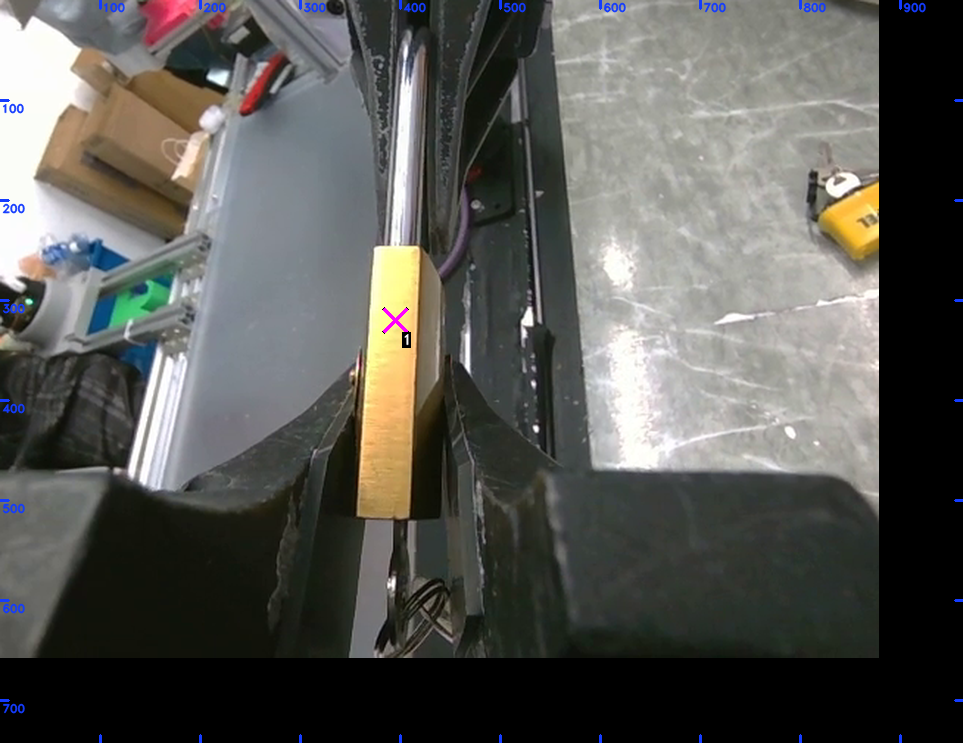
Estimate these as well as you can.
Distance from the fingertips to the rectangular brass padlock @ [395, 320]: 1.9 inches.
